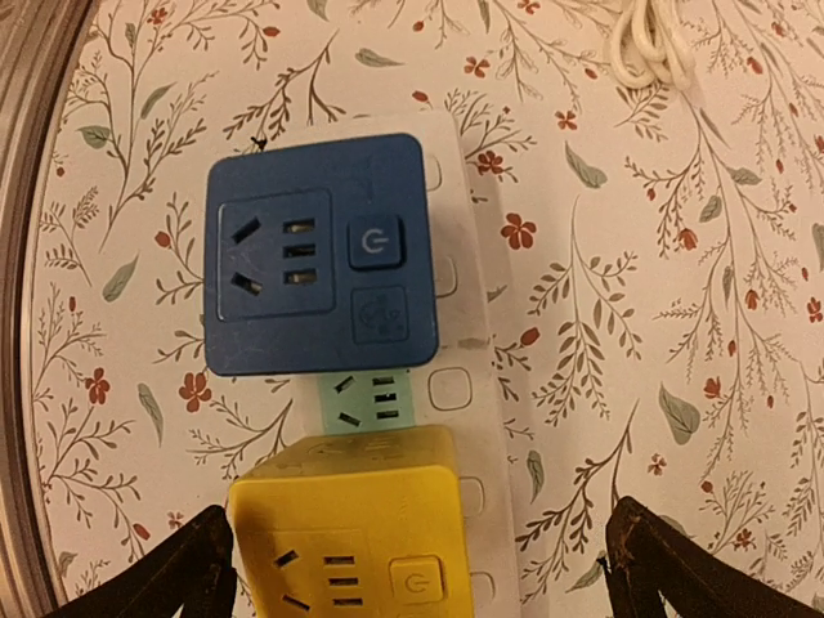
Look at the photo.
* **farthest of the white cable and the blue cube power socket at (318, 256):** the white cable
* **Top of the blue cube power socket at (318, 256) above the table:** 9.2cm
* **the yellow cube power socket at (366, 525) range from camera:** 9.5cm
